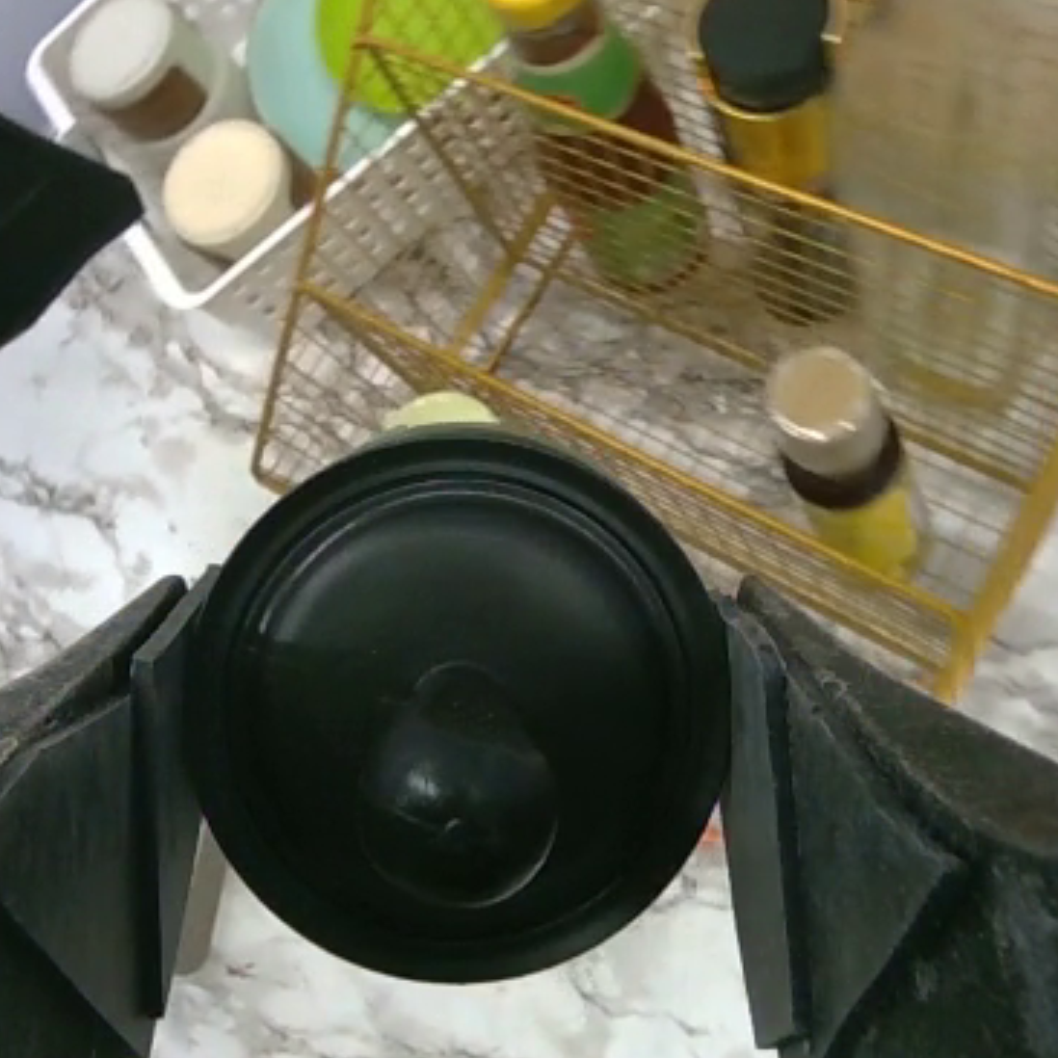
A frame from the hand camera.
<question>what depth is the yellow-capped sauce bottle at pixel <631, 200> at</question>
<answer>16.3 in</answer>
<question>narrower than 5 in, the round black lid at pixel <458, 706>?</question>
<answer>yes</answer>
<question>Please report the distance between the lens and the round black lid at pixel <458, 706>.</question>
<answer>4.5 in</answer>
